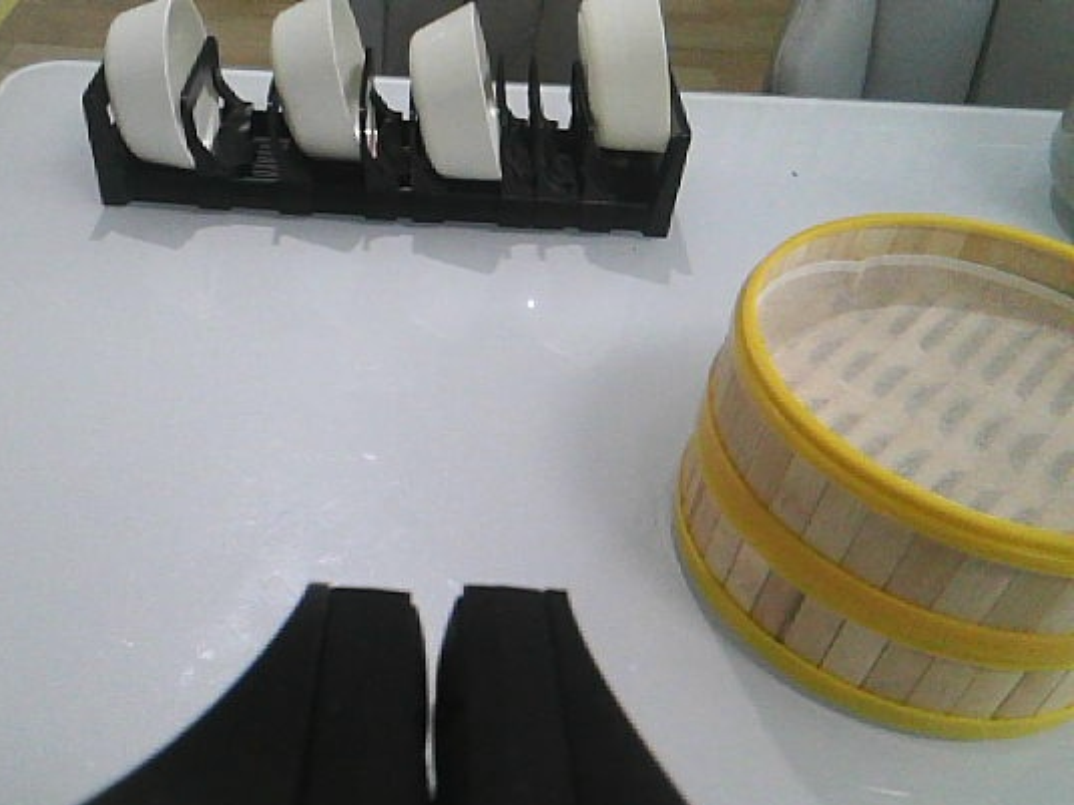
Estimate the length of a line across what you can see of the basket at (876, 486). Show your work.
Physical size ≈ 24.0 cm
Edge pixels: (875, 215), (875, 717)
Size in pixels = 717 − 215 = 502 px
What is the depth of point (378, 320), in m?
0.620
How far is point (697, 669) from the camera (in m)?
0.450
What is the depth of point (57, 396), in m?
0.555
